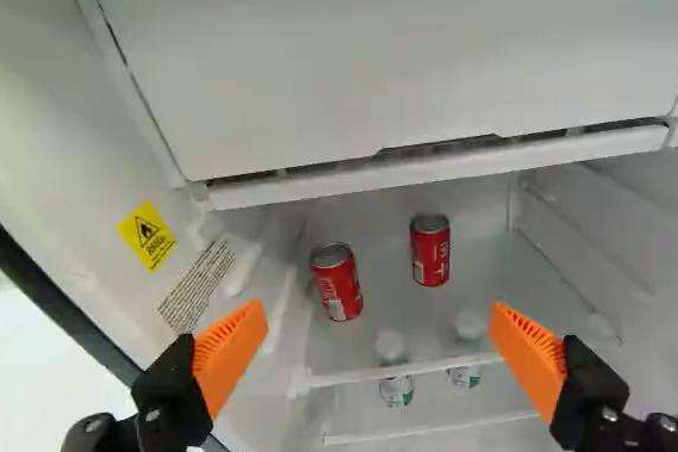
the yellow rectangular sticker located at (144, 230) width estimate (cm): 3.1
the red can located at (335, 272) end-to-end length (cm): 10.5
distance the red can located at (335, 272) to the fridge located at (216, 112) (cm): 22.2
